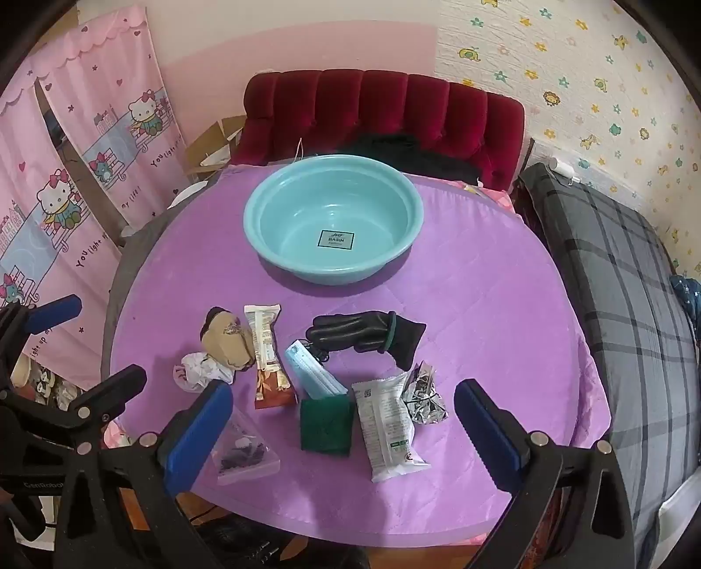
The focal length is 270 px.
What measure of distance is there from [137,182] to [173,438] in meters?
1.461

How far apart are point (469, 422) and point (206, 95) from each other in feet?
5.444

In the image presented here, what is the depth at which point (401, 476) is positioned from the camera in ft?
0.915

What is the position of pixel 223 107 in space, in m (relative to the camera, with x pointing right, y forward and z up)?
(-0.657, 1.048, 1.055)

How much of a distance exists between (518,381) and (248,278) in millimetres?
454

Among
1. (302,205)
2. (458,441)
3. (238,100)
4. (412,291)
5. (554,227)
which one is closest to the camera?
(458,441)

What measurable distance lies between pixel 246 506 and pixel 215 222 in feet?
1.670

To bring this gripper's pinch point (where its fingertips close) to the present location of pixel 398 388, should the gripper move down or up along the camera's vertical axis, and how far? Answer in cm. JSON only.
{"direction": "down", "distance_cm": 6.6}

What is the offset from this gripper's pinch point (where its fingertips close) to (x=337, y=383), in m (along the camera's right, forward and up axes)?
(-0.012, 0.189, -0.061)

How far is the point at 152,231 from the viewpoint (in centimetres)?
46.7

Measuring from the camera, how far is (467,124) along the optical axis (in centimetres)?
83.6

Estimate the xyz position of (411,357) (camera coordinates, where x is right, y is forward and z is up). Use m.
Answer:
(0.084, 0.334, -0.070)

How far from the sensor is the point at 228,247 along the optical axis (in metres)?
0.459

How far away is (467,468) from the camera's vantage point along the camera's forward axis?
275mm

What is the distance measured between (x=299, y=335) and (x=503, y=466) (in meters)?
0.337

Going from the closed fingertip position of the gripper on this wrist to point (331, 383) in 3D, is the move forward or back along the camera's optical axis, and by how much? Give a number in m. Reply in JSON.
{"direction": "forward", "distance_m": 0.185}

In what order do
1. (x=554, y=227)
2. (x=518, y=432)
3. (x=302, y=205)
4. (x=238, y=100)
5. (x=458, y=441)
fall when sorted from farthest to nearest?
(x=238, y=100) → (x=554, y=227) → (x=302, y=205) → (x=458, y=441) → (x=518, y=432)

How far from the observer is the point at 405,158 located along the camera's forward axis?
2.761 ft

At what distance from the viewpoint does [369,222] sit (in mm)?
477

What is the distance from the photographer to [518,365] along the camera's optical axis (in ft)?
1.094

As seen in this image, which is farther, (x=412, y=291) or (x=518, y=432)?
(x=412, y=291)

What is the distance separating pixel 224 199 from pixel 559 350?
2.348 feet

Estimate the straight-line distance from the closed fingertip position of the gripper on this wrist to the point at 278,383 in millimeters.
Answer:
219

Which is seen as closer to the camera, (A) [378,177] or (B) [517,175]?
(A) [378,177]

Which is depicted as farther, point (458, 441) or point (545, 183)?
point (545, 183)

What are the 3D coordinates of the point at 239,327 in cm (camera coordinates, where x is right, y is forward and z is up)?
(-15.1, 36.3, -3.4)

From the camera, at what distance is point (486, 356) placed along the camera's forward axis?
0.347 meters
